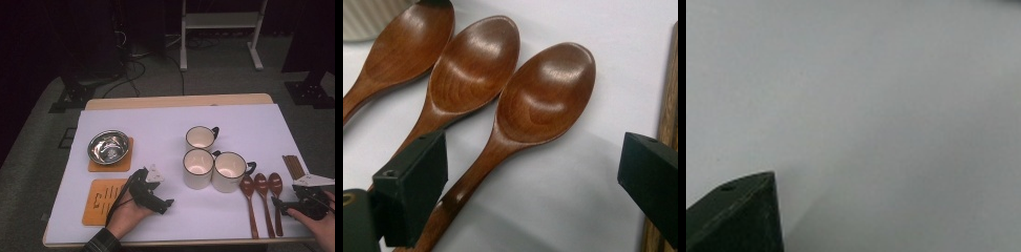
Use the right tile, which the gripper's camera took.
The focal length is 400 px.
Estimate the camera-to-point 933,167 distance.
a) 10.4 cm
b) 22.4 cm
a
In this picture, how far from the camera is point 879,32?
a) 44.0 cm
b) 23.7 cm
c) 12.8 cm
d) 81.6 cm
c
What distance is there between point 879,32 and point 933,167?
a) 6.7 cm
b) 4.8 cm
b
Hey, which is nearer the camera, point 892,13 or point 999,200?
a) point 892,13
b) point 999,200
b
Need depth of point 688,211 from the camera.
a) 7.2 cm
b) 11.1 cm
a
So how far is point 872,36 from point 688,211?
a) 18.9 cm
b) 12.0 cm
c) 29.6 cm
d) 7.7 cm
d
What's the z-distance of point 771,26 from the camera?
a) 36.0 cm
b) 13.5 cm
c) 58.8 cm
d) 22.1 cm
b
